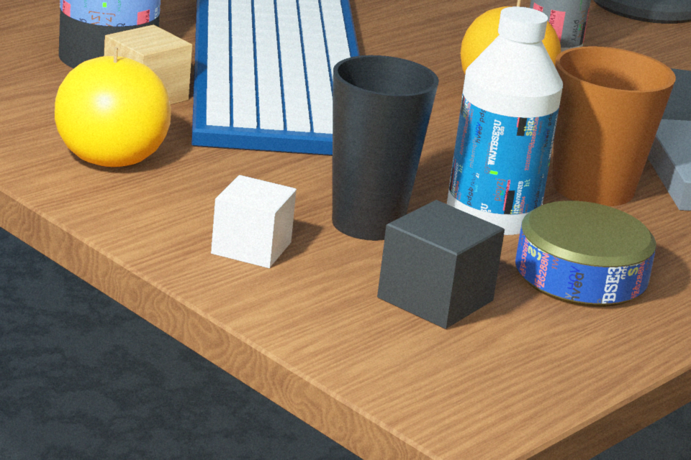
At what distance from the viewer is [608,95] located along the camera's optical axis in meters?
1.162

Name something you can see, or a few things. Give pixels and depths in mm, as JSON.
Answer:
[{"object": "can", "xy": [585, 253], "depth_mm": 1065}]

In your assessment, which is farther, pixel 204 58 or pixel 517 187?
pixel 204 58

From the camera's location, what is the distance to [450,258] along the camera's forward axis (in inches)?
39.95

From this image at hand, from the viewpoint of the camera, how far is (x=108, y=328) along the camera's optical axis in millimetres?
2181

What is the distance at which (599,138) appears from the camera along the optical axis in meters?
1.181

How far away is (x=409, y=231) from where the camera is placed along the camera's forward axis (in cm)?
103.0

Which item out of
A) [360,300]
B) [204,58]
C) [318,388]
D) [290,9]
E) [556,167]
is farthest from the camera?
[290,9]

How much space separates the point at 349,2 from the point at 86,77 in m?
0.398

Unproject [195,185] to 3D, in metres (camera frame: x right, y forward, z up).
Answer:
(-0.101, 1.173, 0.030)

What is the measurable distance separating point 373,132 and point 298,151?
156 mm

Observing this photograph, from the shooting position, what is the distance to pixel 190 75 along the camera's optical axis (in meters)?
1.345

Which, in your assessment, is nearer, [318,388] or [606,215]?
[318,388]

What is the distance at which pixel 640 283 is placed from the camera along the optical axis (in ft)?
3.553

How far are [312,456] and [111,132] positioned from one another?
898mm

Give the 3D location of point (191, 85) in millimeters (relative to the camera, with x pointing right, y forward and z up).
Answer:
(-117, 1327, 109)

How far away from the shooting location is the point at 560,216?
1.108 m

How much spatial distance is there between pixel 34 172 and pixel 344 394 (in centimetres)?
31.9
